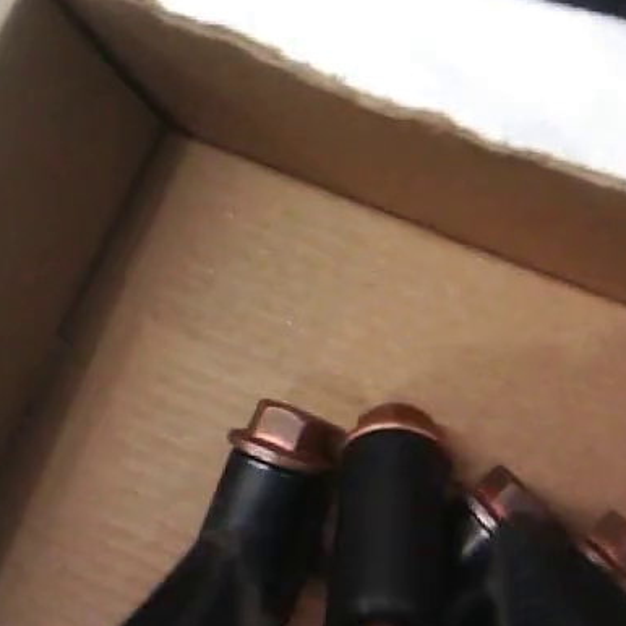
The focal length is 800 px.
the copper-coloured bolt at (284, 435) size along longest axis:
1.6 centimeters
